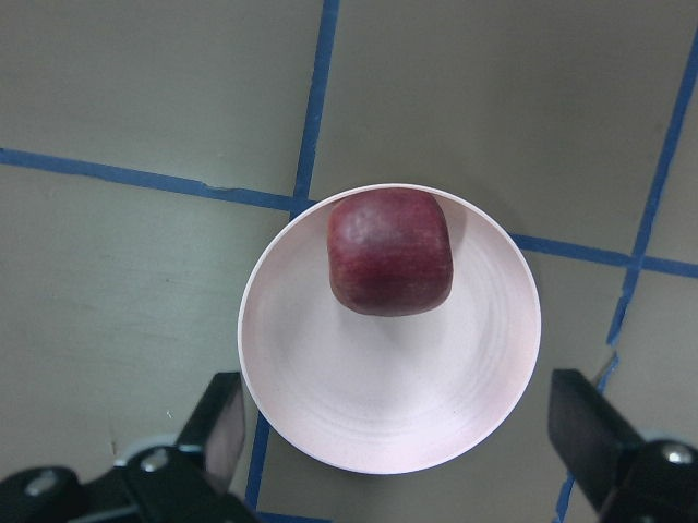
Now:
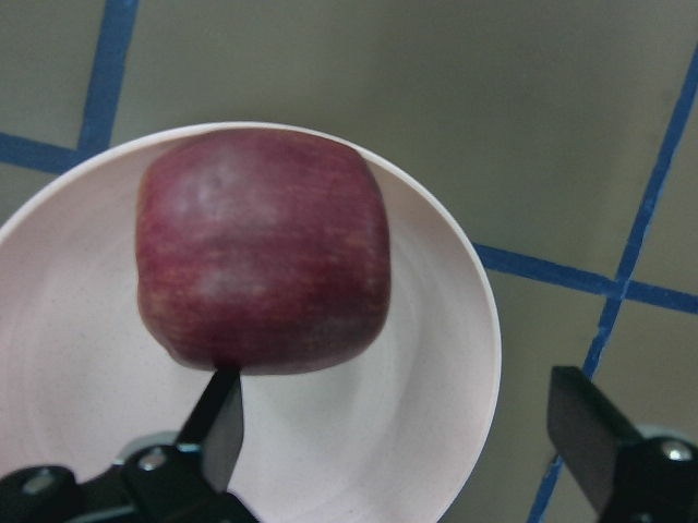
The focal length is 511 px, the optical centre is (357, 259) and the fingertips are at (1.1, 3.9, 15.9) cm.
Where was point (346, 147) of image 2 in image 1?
[423, 192]
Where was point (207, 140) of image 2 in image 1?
[358, 196]
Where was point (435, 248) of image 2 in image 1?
[495, 244]
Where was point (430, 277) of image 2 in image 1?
[492, 262]
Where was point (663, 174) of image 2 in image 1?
[663, 180]
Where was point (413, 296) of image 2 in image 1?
[483, 274]
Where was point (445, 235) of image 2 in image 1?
[497, 236]
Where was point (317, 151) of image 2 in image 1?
[408, 196]
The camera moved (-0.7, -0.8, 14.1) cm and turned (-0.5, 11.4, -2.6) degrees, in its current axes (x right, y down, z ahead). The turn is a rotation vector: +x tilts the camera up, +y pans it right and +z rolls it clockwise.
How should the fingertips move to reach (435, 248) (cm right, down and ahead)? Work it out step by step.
Same point in image 1: (495, 244)
Lens distortion: small
Without the rotation = (495, 244) rotated by (0.5, -11.4, 2.6) degrees = (391, 244)
Parallax in x = 391 − 435 = -44 px
Pixels from centre = 391 − 357 = 34 px
Depth = (focal length × move right − pixels from centre × move ahead) / parallax = (511 × (-0.7) − 34 × 14.1) / (-44) = (-357.7 − 479.4) / (-44) = -837.1 / (-44) = 19.0 cm
Right of the camera = (x − centre x) × depth / focal length = (435 − 357) × 19.0 / 511 = 2.9 cm
Down from the camera = (y − centre y) × depth / focal length = (248 − 259) × 19.0 / 511 = -0.4 cm
Offset = (right, down, depth) − fingertips = (2.9, -0.4, 19.0) − (1.1, 3.9, 15.9) = (1.8, -4.3, 3.1) cm
Would closing now pinch that exact spot? no
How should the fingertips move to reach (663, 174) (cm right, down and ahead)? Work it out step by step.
Same point in image 1: (663, 180)
Lens distortion: small
Without the rotation = (663, 180) rotated by (0.5, -11.4, 2.6) degrees = (541, 193)
Parallax in x = 541 − 663 = -122 px
Pixels from centre = 541 − 357 = 184 px
Depth = (focal length × move right − pixels from centre × move ahead) / parallax = (511 × (-0.7) − 184 × 14.1) / (-122) = (-357.7 − 2594.4) / (-122) = -2952.1 / (-122) = 24.2 cm
Right of the camera = (x − centre x) × depth / focal length = (663 − 357) × 24.2 / 511 = 14.5 cm
Down from the camera = (y − centre y) × depth / focal length = (174 − 259) × 24.2 / 511 = -4.0 cm
Offset = (right, down, depth) − fingertips = (14.5, -4.0, 24.2) − (1.1, 3.9, 15.9) = (13.4, -7.9, 8.3) cm
Would closing now pinch that exact spot? no
